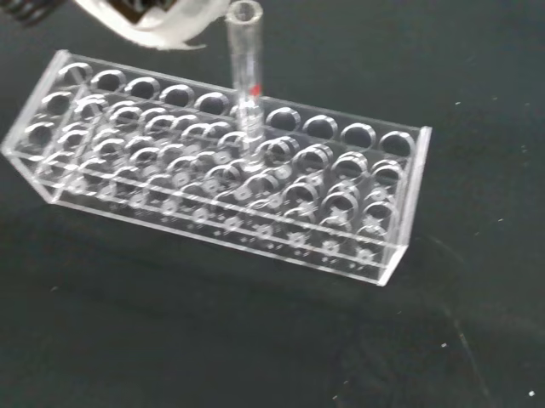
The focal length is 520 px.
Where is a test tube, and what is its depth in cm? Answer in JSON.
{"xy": [247, 78], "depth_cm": 29.4}
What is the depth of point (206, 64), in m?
0.439
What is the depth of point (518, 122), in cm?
40.9
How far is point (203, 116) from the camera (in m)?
0.368
